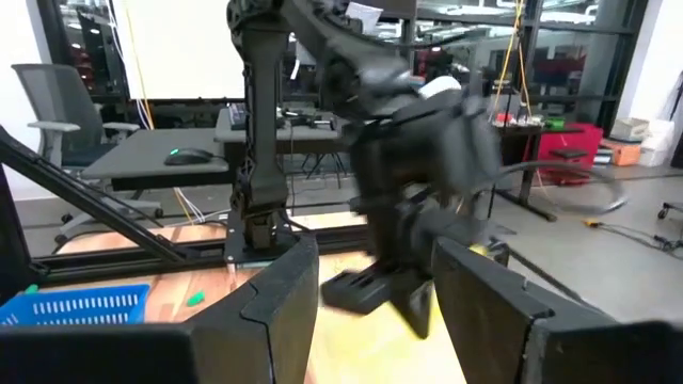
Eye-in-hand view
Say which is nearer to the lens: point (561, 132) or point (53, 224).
point (53, 224)
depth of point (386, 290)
approximately 0.29 m
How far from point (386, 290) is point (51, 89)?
approximately 2.81 m
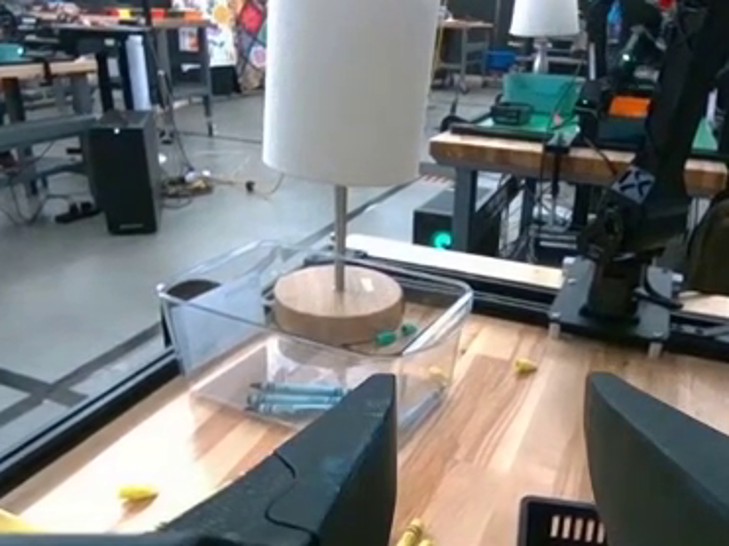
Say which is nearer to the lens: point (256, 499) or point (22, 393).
point (256, 499)
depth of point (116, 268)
approximately 3.26 m
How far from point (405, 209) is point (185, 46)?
approximately 3.16 m
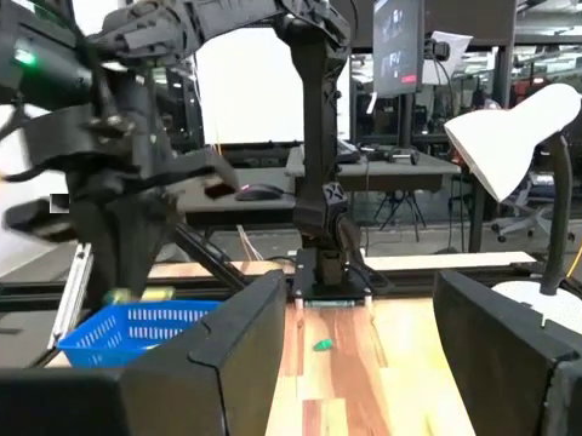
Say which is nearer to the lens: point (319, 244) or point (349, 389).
point (349, 389)
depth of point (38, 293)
approximately 0.68 m
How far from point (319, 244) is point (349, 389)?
approximately 0.24 m
